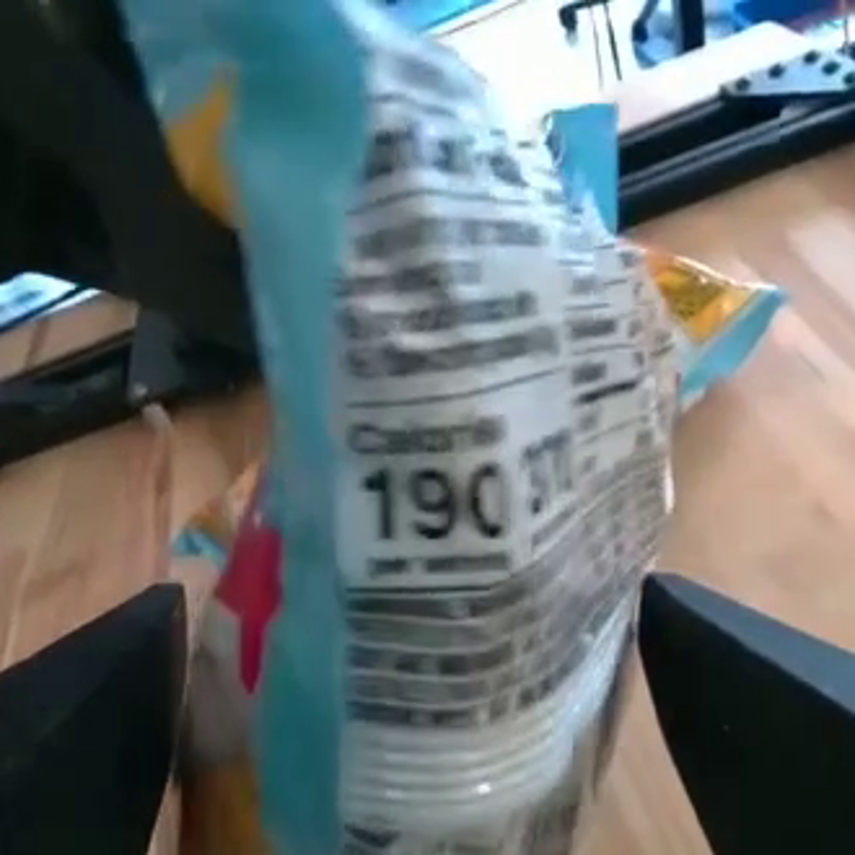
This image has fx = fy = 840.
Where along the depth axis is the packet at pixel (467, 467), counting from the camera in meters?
0.063
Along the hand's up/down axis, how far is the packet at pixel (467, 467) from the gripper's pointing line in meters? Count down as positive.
-0.033
